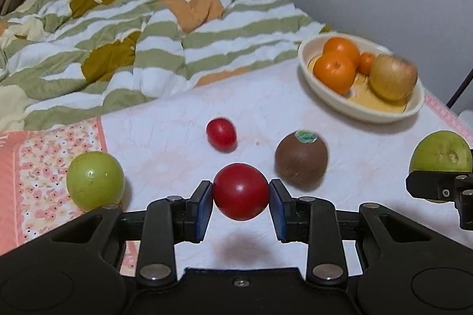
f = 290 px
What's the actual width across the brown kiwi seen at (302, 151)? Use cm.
5.2 cm
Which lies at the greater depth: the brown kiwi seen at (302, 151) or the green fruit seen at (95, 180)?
the brown kiwi
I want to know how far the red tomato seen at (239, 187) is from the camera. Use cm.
14.4 cm
